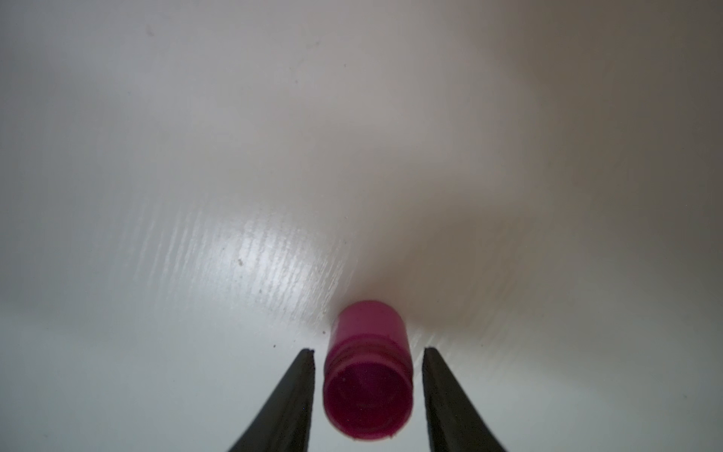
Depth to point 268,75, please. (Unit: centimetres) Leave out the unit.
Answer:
8.8
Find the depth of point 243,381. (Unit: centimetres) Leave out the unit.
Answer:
11.5
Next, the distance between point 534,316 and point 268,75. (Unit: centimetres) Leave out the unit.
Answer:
14.4
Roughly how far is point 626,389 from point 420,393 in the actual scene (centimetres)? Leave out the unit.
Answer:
10.3
